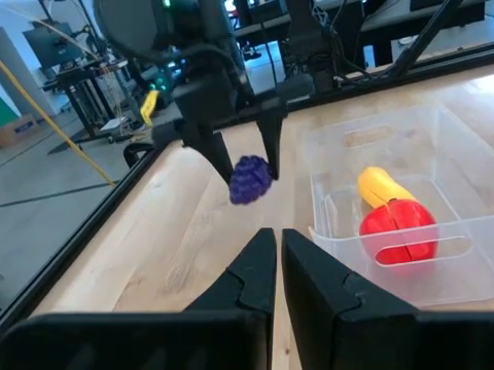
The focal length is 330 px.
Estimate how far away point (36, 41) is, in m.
3.401
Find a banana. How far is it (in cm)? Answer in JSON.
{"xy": [378, 188], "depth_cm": 31.8}
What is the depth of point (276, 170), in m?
0.364
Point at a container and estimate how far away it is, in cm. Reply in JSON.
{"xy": [415, 140], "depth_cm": 38.7}
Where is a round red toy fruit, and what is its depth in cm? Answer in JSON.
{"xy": [401, 214], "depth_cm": 25.2}
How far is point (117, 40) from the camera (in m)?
0.252
